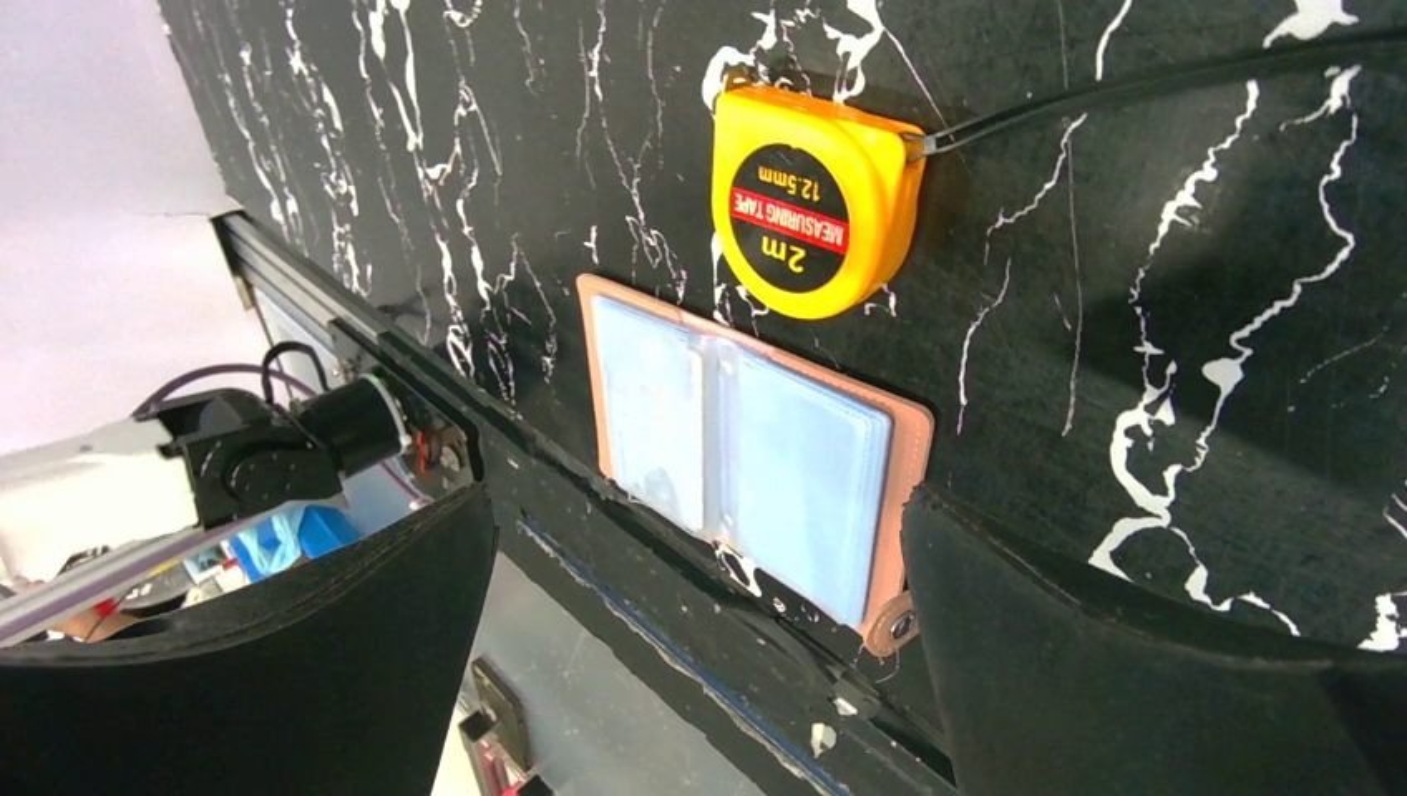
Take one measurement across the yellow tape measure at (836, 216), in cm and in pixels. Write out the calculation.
Real size ≈ 5.6 cm
Opposite edges: (714, 179), (909, 238)
Apparent size = √((909 - 714)² + (238 - 179)²) = 204 px
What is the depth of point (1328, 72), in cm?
12.3
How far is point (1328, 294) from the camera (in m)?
0.135
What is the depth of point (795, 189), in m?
0.184
